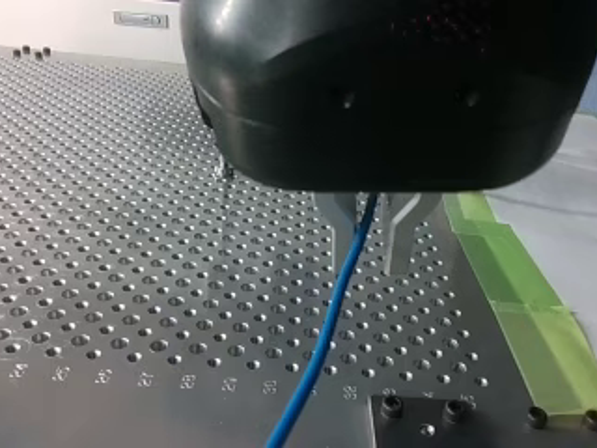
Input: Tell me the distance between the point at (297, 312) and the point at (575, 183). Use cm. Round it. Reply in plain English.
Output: Looks like 41 cm.
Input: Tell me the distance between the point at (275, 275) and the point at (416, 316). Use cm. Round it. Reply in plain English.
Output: Roughly 9 cm in a straight line.
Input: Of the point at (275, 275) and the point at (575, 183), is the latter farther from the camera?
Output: yes
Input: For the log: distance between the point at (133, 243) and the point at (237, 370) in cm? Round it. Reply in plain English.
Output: 15 cm
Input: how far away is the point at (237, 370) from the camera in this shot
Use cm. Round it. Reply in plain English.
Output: Maybe 29 cm.
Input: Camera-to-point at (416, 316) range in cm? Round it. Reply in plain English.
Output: Close to 34 cm.
